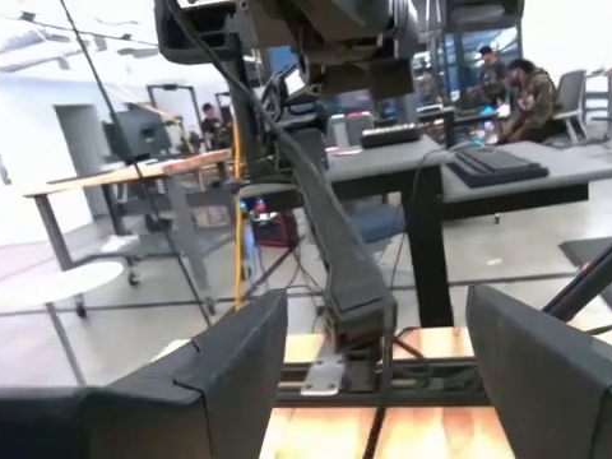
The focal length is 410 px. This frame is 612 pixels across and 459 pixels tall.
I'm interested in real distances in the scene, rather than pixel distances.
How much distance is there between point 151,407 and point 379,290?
1.521 ft

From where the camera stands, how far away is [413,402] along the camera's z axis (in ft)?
1.62

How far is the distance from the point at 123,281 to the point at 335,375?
3.49 m

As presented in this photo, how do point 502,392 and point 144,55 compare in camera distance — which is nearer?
point 502,392

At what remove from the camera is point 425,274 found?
2.943 ft

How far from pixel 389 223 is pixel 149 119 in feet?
8.63

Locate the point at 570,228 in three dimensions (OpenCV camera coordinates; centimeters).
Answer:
(182.7, -0.4, 267.7)

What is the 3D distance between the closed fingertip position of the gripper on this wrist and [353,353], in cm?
44.2

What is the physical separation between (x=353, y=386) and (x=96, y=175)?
270.8cm

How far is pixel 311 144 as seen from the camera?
571 mm

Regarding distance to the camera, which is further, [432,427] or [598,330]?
[598,330]

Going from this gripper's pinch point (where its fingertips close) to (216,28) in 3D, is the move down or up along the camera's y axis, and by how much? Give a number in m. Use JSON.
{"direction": "up", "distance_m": 0.131}

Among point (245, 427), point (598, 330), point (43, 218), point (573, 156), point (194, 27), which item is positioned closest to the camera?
point (245, 427)

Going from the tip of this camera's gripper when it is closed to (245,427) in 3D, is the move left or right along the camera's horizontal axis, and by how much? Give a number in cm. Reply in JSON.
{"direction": "left", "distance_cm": 3.1}

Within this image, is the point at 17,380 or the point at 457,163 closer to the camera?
the point at 457,163

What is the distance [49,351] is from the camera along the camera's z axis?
8.556ft

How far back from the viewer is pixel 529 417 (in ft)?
0.24

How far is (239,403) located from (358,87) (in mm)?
294

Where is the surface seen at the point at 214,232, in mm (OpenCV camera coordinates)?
(-707, 27, 3338)

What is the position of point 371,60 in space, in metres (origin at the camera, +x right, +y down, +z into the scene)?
(0.045, -0.113, 0.275)

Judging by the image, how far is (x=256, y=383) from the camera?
76 mm

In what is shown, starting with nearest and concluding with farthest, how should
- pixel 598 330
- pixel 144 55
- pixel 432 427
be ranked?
pixel 432 427 → pixel 598 330 → pixel 144 55

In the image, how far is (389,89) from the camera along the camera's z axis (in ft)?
1.00

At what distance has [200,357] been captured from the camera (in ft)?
0.22

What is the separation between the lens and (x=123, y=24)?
4.36 m

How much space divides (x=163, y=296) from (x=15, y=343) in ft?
3.00

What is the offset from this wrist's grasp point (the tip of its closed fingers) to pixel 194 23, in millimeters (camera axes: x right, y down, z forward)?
(-81, -132, 124)
